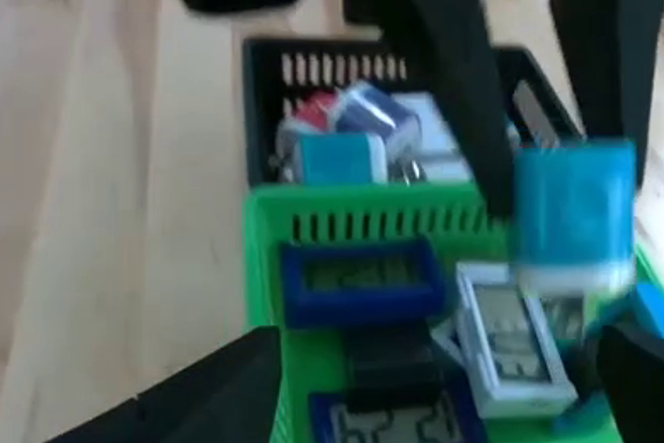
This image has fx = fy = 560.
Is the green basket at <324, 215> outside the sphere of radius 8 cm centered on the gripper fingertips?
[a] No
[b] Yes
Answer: [b] Yes
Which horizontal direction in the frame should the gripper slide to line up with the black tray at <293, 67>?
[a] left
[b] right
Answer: [a] left
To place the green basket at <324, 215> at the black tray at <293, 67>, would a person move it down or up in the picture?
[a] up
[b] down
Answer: [a] up
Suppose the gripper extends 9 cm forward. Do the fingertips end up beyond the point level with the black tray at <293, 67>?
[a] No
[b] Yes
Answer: [a] No
